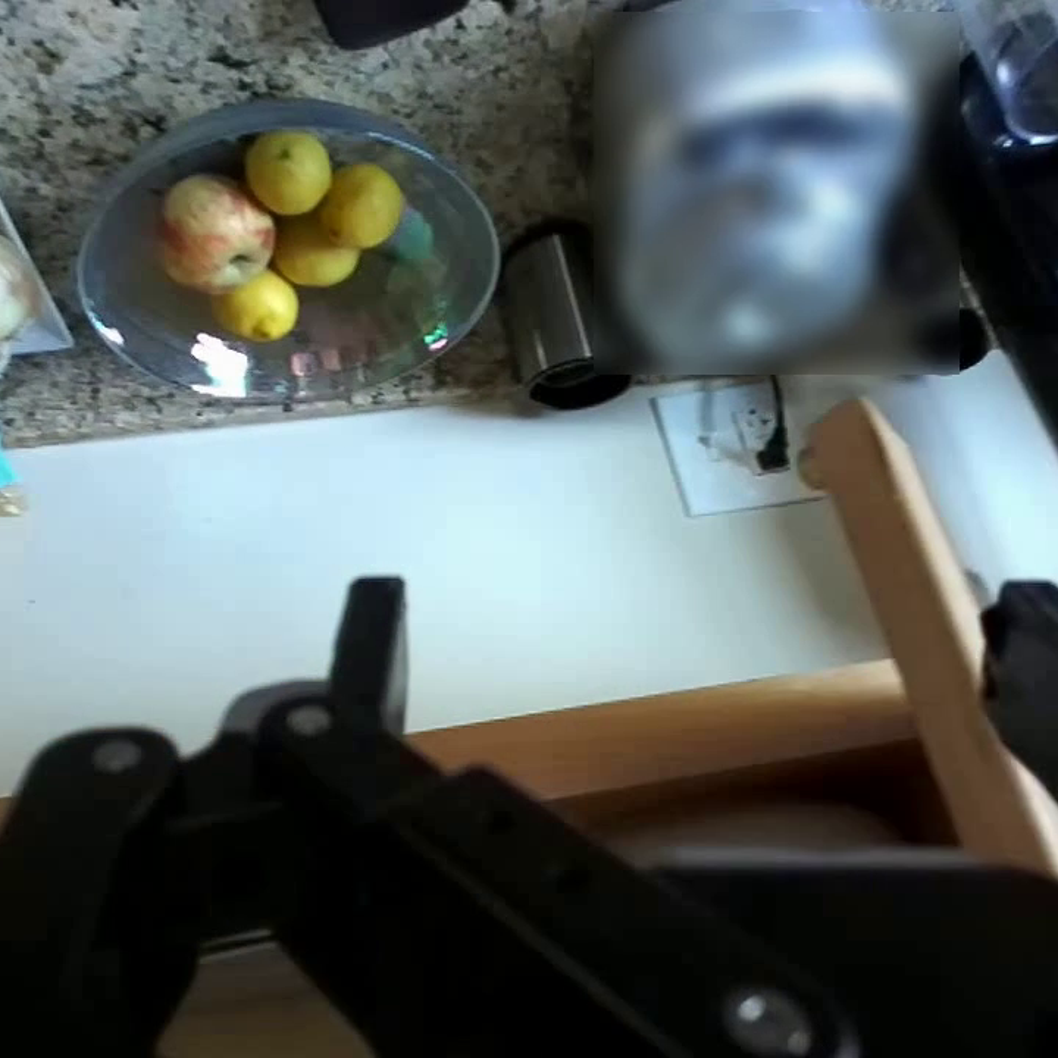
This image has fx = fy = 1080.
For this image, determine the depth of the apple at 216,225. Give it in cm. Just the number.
75.3
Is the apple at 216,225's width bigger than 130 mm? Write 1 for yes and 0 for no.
0
